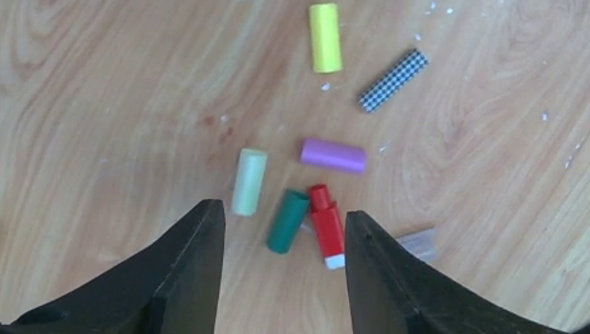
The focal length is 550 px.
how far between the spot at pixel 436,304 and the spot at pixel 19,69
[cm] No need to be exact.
roughly 25 cm
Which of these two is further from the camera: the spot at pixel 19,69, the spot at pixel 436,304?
the spot at pixel 19,69
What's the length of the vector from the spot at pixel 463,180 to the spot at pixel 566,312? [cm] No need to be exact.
roughly 9 cm
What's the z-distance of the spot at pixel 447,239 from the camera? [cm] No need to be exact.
roughly 27 cm
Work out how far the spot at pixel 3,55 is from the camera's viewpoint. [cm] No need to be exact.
roughly 26 cm
